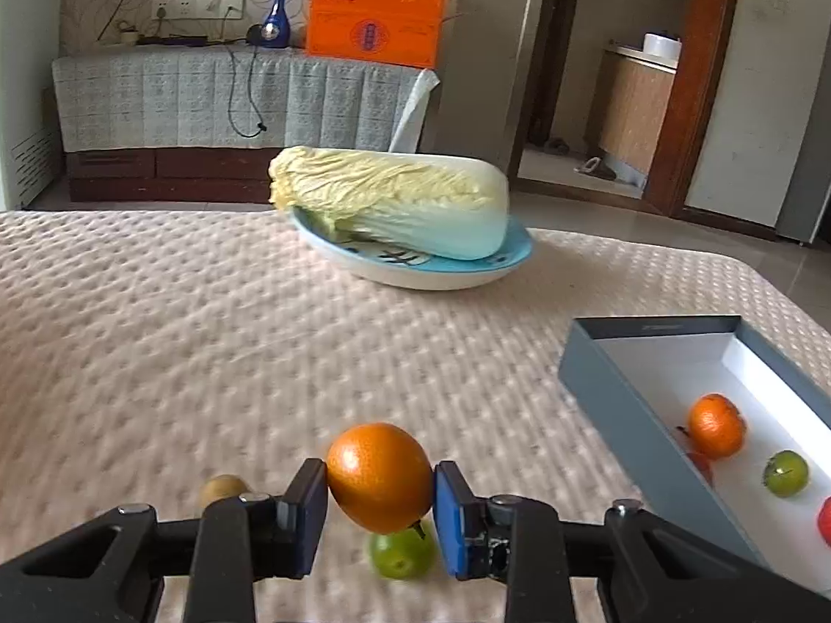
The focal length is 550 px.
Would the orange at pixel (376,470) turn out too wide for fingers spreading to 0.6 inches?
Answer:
Yes
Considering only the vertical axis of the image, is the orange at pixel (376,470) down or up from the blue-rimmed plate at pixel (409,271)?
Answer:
Down
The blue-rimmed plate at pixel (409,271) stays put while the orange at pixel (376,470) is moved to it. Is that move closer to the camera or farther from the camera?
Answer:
Farther
